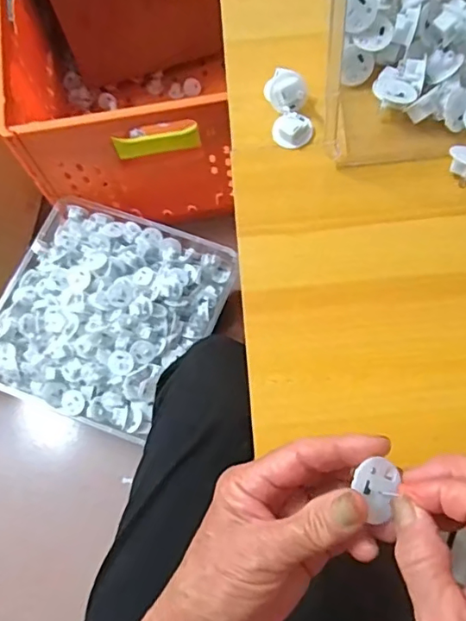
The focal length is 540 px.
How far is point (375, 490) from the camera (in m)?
0.275
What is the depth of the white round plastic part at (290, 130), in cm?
44.3
